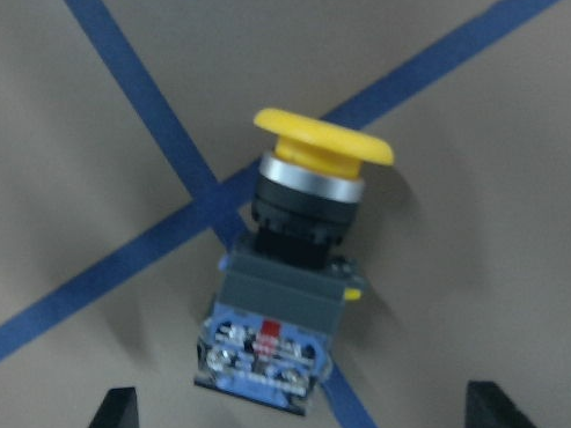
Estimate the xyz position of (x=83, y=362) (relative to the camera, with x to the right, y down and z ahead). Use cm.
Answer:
(-6.8, 5.0, 17.8)

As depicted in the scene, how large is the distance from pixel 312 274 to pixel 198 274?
0.155ft

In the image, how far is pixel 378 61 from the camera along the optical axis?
0.164 metres

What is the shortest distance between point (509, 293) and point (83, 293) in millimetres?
137

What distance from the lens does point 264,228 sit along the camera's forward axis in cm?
14.4

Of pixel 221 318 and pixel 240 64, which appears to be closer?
pixel 221 318

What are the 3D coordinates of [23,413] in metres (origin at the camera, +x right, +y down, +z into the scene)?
(-0.090, 0.068, 0.180)

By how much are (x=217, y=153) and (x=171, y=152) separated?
15 millimetres

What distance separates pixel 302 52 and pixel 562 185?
0.089 meters

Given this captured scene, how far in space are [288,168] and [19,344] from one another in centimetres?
11.4

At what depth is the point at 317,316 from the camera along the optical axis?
0.472 feet

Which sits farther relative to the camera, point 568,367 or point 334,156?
point 568,367

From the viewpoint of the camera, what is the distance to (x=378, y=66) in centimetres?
16.4

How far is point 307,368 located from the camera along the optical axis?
14.7cm

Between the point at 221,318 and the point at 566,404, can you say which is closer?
the point at 221,318

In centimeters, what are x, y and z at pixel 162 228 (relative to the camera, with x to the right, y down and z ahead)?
(-4.0, 0.5, 17.2)

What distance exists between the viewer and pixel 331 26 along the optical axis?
16.3cm

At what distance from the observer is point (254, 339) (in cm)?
14.5

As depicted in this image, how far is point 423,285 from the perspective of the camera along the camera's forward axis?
0.569 feet

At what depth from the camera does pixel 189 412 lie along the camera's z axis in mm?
180

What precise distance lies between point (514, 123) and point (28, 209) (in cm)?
15.6
